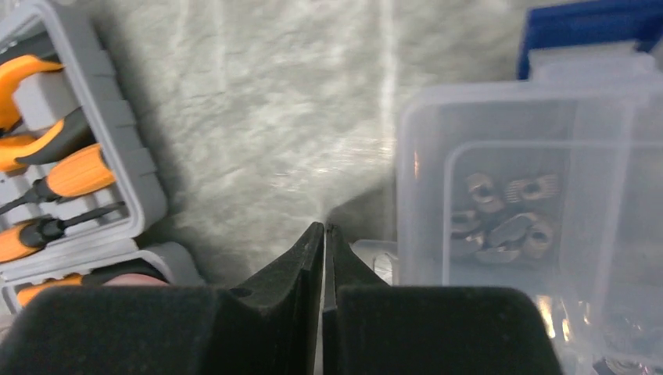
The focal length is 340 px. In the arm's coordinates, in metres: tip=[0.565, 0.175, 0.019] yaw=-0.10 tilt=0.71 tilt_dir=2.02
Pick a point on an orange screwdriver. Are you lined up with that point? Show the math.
Orange screwdriver: pixel (81, 175)
Going straight down, the gripper lands at: (327, 225)
Error right in the picture ~ -0.129 m
Error up in the picture ~ 0.016 m
Picture right, in the arm's axes = (cos(yaw), sin(yaw)) = (cos(-0.10), sin(-0.10)) = (0.995, -0.100)
Picture up, in the arm's axes = (-sin(yaw), cos(yaw)) = (0.100, 0.995)
Move = error right * picture right + error up * picture up = -0.129 * (0.995, -0.100) + 0.016 * (0.100, 0.995) = (-0.127, 0.029) m
Target = tip + move = (0.565, 0.175) + (-0.127, 0.029) = (0.438, 0.204) m
Distance to move = sqrt((-0.127)**2 + 0.029**2) = 0.130 m
Lined up (within 0.02 m)? 0.130 >= 0.02, so no
